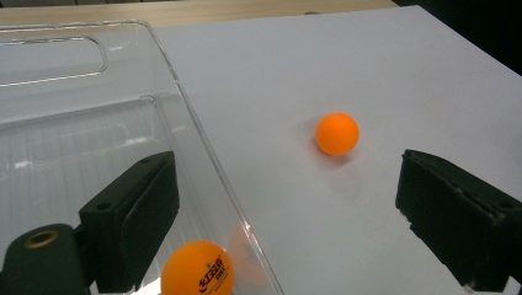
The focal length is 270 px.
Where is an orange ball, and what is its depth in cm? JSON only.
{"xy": [337, 129], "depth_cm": 23.6}
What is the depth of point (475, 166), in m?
0.296
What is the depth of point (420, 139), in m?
0.303
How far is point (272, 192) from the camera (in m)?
0.225
